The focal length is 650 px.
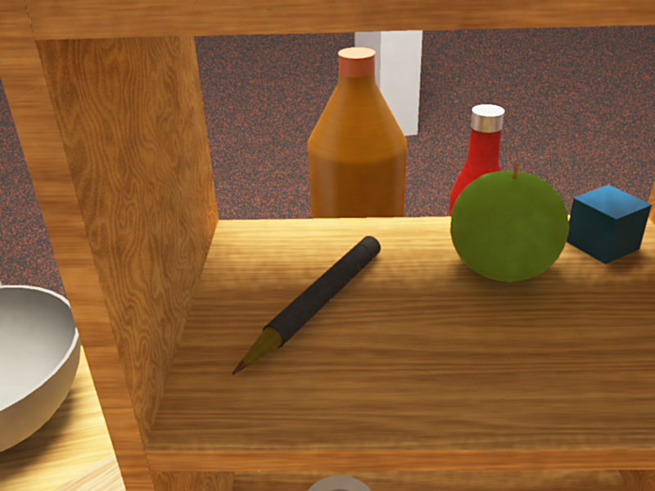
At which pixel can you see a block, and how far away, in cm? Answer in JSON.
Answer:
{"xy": [607, 223], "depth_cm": 41.2}

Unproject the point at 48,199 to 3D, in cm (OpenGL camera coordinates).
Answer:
(-10.0, 1.7, -23.2)

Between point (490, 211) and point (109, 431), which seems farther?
point (490, 211)

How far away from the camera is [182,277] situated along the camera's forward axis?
37.9 centimetres

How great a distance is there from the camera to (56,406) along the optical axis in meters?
0.57

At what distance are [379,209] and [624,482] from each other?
29.8cm

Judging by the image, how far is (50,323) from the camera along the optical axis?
65.8 centimetres

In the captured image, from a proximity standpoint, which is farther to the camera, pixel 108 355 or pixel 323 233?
pixel 323 233

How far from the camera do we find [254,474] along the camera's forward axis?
0.54m

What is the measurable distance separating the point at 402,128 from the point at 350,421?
248.5 centimetres

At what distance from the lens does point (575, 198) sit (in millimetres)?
429

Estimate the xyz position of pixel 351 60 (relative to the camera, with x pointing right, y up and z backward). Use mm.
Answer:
(19, 149, -521)

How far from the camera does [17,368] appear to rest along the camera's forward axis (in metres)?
0.66

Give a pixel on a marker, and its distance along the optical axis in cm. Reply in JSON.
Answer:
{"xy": [311, 300], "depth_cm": 37.7}

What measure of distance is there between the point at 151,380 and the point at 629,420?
23.2 cm

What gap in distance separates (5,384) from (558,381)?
0.55m

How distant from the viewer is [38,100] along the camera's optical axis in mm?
212

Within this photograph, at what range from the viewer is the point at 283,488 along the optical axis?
1.722 ft

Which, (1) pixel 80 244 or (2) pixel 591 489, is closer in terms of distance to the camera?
(1) pixel 80 244
